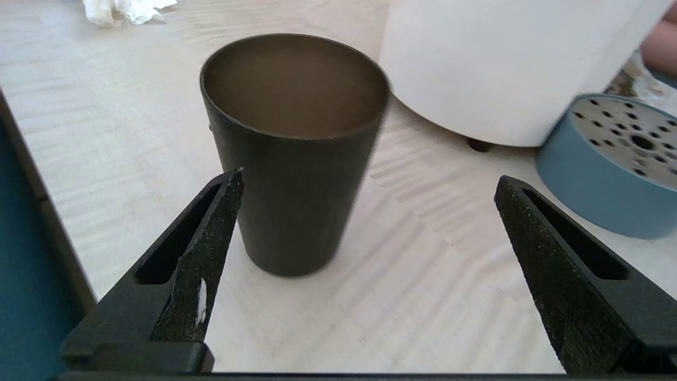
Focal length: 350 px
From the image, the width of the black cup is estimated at 7.1cm.
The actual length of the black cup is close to 11.6cm.
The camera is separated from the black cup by 18.6cm.
